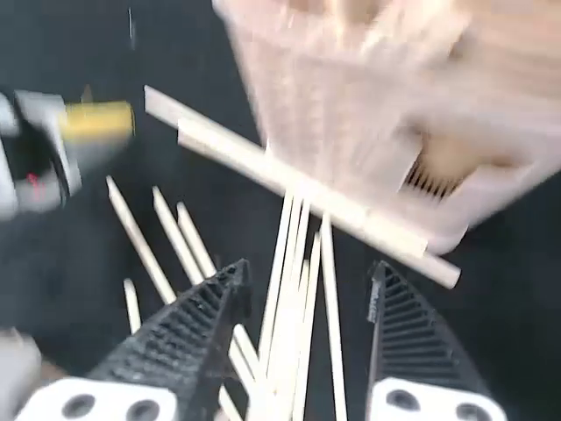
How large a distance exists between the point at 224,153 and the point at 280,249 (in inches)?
3.22

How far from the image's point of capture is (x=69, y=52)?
0.329 m

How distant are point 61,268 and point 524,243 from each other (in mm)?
307

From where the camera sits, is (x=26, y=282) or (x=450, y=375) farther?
(x=26, y=282)

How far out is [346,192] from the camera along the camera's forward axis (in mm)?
258

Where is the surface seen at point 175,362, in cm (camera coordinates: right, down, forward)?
(-2.1, 3.4, 8.5)

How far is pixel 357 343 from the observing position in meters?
0.243

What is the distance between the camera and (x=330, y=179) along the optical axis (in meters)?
0.251

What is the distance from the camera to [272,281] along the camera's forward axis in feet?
0.845

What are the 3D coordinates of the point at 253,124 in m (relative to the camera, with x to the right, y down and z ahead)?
(-0.016, -0.059, 0.293)

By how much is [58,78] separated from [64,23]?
55 mm

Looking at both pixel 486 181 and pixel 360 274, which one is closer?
pixel 486 181

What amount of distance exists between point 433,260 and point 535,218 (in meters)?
0.072

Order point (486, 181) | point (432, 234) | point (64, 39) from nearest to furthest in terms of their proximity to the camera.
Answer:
point (486, 181) < point (432, 234) < point (64, 39)

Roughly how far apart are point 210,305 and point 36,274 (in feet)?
0.755

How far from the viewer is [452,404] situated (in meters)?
0.072

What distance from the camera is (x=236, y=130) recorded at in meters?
0.293

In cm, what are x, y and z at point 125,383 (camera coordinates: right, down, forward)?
(-2.9, 3.5, 7.9)

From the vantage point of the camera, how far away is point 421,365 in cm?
8.3

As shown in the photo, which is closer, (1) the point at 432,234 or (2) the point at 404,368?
(2) the point at 404,368

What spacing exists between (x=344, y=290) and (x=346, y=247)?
0.028 metres

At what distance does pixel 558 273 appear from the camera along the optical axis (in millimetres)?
244

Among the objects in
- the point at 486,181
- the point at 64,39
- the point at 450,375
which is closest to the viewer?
the point at 450,375
